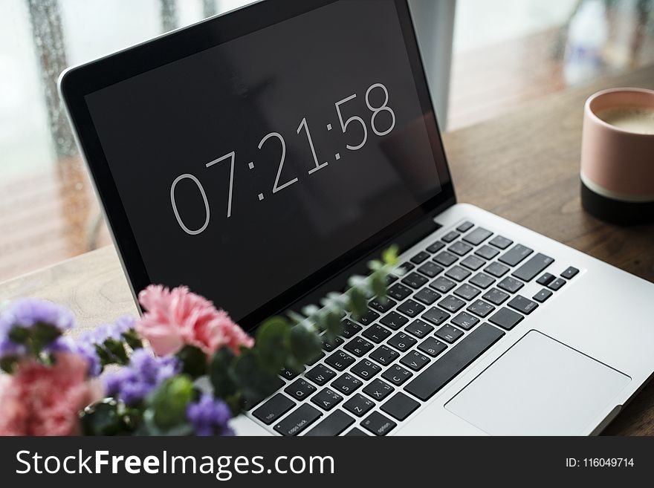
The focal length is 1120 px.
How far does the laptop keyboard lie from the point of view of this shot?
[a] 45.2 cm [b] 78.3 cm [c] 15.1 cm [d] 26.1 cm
b
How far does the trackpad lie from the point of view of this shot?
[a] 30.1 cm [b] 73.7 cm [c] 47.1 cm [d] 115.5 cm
b
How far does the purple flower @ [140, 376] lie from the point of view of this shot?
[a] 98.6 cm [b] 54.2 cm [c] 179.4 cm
b
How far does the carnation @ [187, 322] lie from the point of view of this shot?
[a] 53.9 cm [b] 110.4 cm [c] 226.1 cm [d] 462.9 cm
a
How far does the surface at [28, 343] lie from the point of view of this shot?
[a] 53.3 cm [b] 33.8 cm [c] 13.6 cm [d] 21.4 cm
a
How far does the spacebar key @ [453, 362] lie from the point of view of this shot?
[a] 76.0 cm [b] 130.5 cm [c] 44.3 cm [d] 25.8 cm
a
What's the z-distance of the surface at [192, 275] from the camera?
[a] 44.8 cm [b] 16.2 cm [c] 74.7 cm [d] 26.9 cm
c
